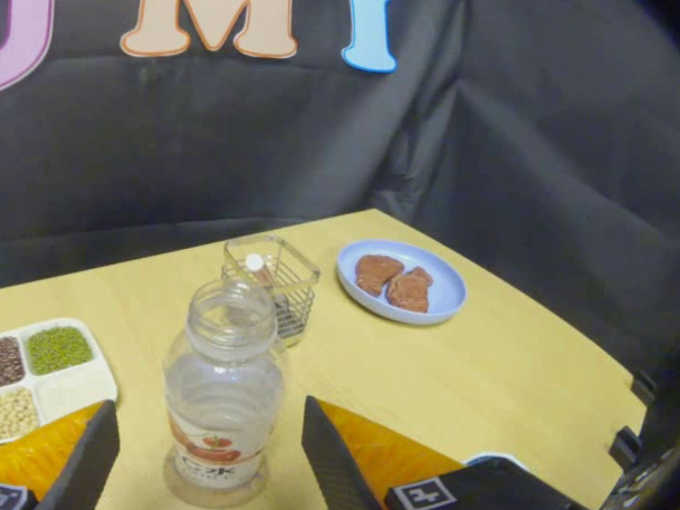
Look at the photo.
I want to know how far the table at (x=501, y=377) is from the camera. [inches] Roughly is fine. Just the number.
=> 16
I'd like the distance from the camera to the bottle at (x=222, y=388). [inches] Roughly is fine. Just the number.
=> 6
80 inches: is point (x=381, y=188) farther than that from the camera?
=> no
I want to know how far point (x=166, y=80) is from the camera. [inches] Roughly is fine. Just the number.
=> 19
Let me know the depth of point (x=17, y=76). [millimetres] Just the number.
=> 300
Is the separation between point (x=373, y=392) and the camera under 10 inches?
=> no
